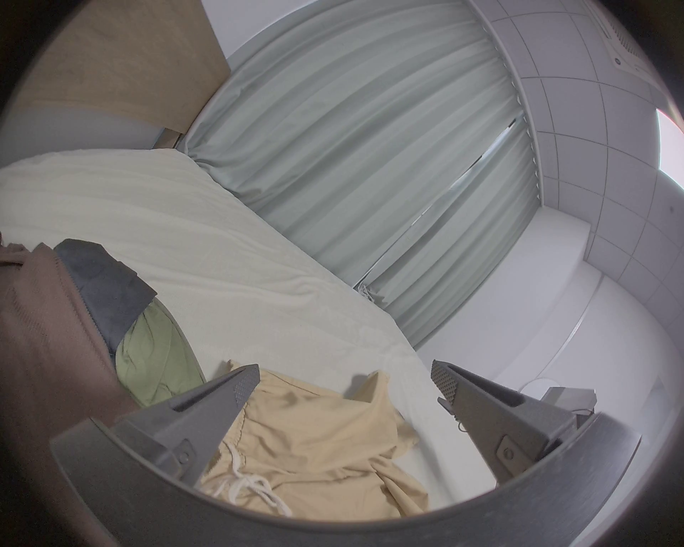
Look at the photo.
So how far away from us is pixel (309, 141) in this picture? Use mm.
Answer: ~831 mm
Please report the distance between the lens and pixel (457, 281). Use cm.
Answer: ~171.5 cm
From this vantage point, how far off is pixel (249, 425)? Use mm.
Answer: ~147 mm
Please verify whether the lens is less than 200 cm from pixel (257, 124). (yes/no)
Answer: yes
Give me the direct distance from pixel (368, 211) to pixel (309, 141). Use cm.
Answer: ~54.1 cm
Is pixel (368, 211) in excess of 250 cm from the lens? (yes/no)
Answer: no
